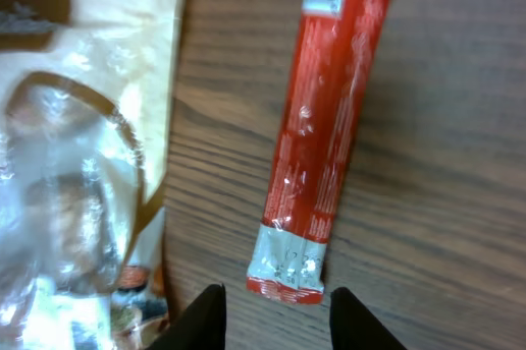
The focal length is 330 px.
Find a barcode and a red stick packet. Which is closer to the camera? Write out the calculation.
Barcode: pixel (86, 342), depth ≈ 14.8 cm
Red stick packet: pixel (342, 21), depth ≈ 11.7 cm
Compare the depths: 11.7 < 14.8
Closer: red stick packet
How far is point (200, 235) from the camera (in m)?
0.157
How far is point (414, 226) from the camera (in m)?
0.130
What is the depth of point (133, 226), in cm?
15.0
